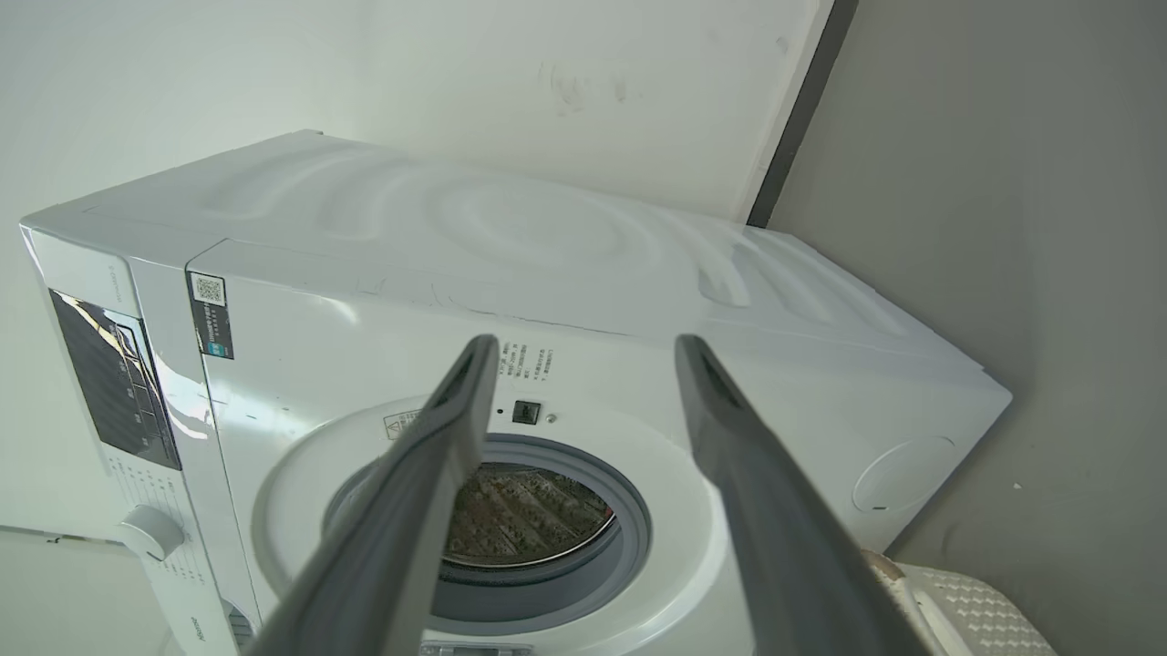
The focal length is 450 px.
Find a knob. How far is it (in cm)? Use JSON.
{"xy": [150, 534], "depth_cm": 40.7}
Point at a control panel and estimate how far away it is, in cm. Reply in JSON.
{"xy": [118, 382], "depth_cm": 34.3}
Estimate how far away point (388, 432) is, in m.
0.394
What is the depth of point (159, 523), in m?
0.413
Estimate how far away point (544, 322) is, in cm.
33.6
